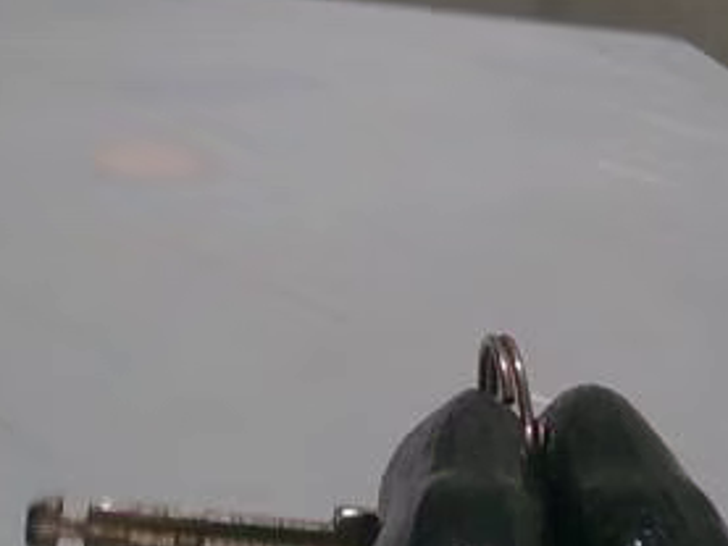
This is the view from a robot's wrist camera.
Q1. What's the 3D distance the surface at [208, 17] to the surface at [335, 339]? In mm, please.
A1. 537 mm or so.

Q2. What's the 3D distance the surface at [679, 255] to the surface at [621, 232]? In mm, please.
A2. 27 mm or so.

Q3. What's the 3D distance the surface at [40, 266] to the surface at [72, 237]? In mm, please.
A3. 24 mm or so.

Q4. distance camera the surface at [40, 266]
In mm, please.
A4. Approximately 343 mm.

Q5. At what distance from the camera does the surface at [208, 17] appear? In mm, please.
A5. 799 mm, roughly.

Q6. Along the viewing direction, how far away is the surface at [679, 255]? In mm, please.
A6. 398 mm.

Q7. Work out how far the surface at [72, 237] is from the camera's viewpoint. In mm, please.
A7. It's 365 mm away.

